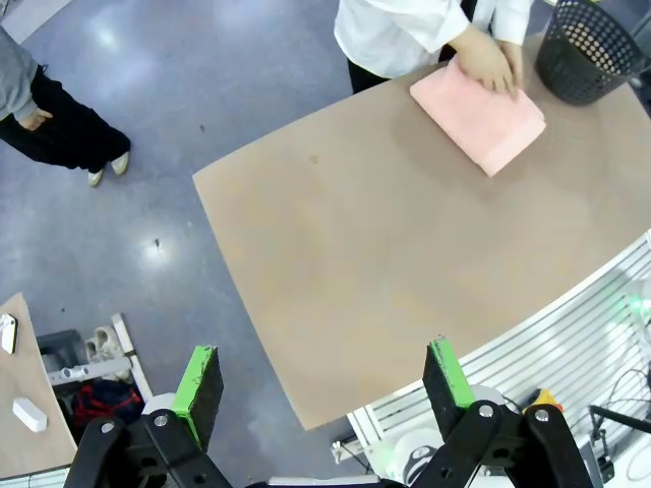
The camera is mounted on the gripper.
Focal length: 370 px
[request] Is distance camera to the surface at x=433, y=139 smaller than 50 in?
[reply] yes
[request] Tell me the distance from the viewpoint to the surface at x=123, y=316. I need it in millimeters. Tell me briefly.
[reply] The z-distance from the camera to the surface at x=123, y=316 is 1662 mm.
